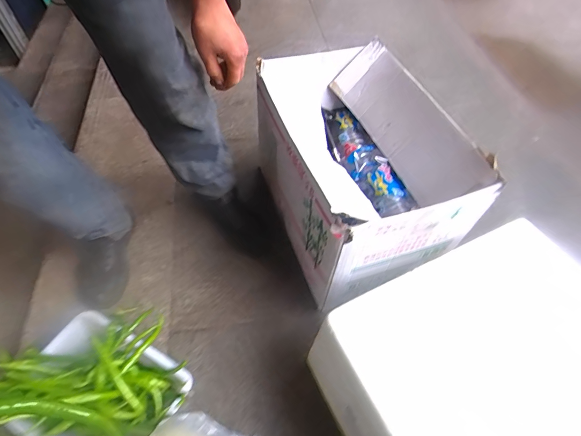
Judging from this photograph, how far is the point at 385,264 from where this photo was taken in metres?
0.692

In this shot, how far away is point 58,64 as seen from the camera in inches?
57.97

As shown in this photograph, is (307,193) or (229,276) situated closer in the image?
(307,193)

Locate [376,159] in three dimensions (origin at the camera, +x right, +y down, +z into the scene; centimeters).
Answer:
(19.6, -13.4, 79.4)

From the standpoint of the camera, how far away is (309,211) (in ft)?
2.142

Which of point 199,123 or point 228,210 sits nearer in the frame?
point 199,123

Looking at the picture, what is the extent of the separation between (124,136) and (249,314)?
0.701 meters

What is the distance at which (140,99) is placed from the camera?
0.532m

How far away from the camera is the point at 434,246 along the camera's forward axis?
717 mm

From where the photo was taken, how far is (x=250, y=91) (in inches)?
47.06

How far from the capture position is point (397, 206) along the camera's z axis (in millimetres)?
737

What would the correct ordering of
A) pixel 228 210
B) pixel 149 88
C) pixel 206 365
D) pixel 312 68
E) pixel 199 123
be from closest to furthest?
pixel 149 88, pixel 199 123, pixel 206 365, pixel 312 68, pixel 228 210

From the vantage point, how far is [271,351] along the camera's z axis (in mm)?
752

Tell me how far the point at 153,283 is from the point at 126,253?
110 millimetres

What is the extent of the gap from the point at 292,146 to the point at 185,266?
420 millimetres

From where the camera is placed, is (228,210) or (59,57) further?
(59,57)

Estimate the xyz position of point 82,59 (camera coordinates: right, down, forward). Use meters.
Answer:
(-0.848, -0.644, 1.419)

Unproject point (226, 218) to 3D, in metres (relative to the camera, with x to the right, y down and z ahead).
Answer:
(-0.169, 0.002, 0.914)

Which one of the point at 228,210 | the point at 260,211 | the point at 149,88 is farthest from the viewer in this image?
the point at 260,211

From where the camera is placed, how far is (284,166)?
723mm

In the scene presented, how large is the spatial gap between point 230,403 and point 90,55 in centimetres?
142.6

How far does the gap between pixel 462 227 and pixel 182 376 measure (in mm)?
605

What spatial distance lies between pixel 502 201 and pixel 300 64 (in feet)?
2.815
